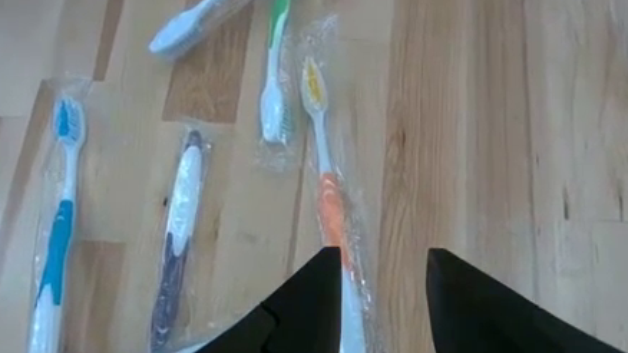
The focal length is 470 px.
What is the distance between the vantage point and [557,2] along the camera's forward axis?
26.5 cm

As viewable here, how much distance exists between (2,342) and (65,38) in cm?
19.0

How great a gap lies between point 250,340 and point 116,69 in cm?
27.9

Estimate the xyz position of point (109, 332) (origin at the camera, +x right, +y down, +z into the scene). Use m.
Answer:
(-0.107, 0.082, 0.249)

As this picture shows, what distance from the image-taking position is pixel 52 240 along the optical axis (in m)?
0.258

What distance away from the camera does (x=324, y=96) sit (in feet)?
0.877

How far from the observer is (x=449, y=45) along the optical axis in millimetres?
268

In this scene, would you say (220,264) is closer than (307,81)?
Yes

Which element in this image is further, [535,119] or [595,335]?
[535,119]

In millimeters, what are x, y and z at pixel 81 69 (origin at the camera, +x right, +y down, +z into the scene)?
(-148, -68, 305)

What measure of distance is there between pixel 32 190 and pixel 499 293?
11.26 inches

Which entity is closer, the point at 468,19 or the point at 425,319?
the point at 425,319

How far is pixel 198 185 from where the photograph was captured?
262mm

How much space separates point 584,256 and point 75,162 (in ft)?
0.932

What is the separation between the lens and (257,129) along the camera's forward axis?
0.889 feet

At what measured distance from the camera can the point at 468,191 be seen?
0.787ft

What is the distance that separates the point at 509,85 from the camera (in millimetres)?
254
